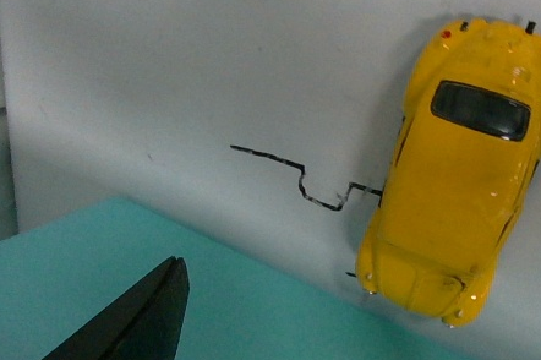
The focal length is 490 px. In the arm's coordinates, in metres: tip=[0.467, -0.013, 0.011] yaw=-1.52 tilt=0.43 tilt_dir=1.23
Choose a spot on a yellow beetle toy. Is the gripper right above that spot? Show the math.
Yellow beetle toy: at (468, 175)
Where the gripper would land: (421, 187)
Error right in the picture ≈ 0.011 m
Error up in the picture ≈ 0.005 m
Picture right, in the arm's axes = (cos(yaw), sin(yaw)) = (cos(-1.52), sin(-1.52)) = (0.051, -0.999)
Picture up, in the arm's axes = (-sin(yaw), cos(yaw)) = (0.999, 0.051)
Move = error right × picture right + error up × picture up = 0.011 × (0.051, -0.999) + 0.005 × (0.999, 0.051) = (0.006, -0.011) m
Target = tip + move = (0.467, -0.013) + (0.006, -0.011) = (0.473, -0.024) m
Length of the move = √(0.006² + (-0.011)²) = 0.013 m
Lined up (within 0.02 m)? 0.013 < 0.02, so yes
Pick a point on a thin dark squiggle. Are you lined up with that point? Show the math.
Thin dark squiggle: at (298, 178)
Where the gripper would land: (421, 187)
Error right in the picture ≈ -0.056 m
Error up in the picture ≈ -0.021 m
Picture right, in the arm's axes = (cos(yaw), sin(yaw)) = (cos(-1.52), sin(-1.52)) = (0.051, -0.999)
Picture up, in the arm's axes = (-sin(yaw), cos(yaw)) = (0.999, 0.051)
Move = error right × picture right + error up × picture up = -0.056 × (0.051, -0.999) + (-0.021) × (0.999, 0.051) = (-0.024, 0.055) m
Target = tip + move = (0.467, -0.013) + (-0.024, 0.055) = (0.443, 0.042) m
Length of the move = √((-0.024)² + 0.055²) = 0.060 m
Lined up (within 0.02 m)? 0.060 ≥ 0.02, so no
